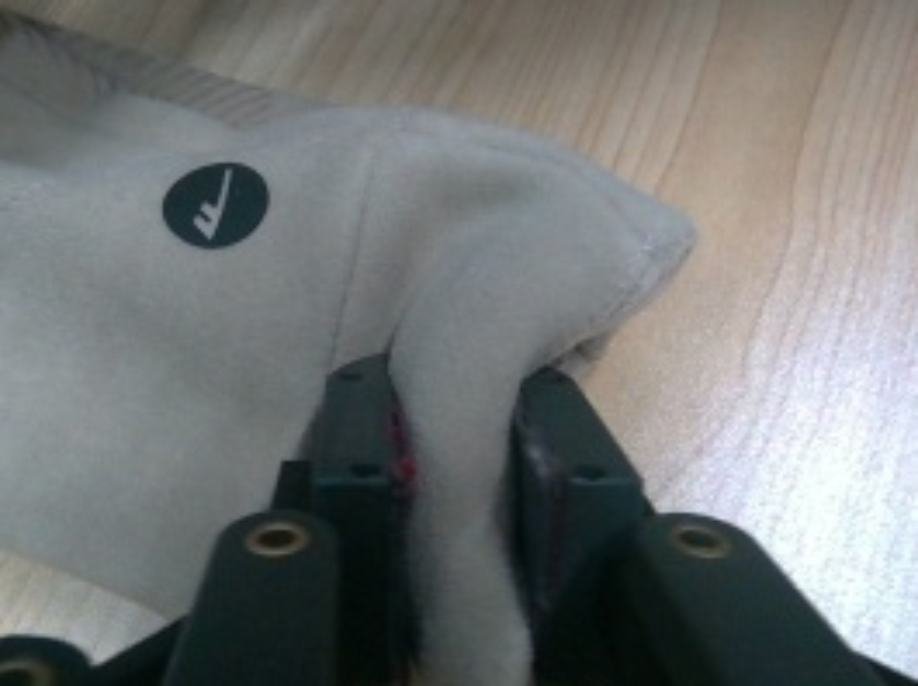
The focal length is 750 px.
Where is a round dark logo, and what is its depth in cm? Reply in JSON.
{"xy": [219, 195], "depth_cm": 12.2}
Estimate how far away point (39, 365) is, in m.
0.115
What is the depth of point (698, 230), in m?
0.125
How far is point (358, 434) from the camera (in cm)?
8.6
